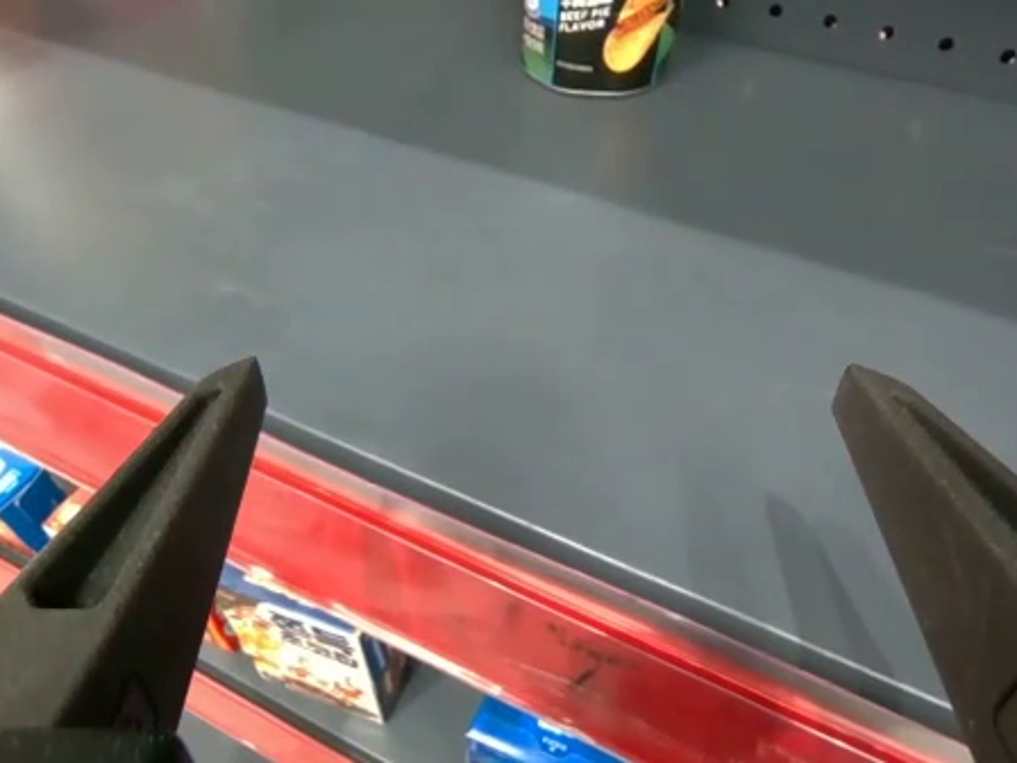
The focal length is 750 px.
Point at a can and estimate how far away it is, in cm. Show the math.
Pixel: (593, 42)
Opposite edges: (523, 47), (670, 47)
Size in pixels = 670 - 523 = 147 px
Real size ~ 6.4 cm
Depth = focal length * real size / size in pixels = 750 * 6.4 / 147 = 32.7 cm
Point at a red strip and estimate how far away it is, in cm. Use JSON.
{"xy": [695, 716], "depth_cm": 17.4}
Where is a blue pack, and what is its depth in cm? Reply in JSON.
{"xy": [534, 761], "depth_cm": 41.6}
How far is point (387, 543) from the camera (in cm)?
19.2
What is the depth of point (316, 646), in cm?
47.6
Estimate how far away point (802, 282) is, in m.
0.25
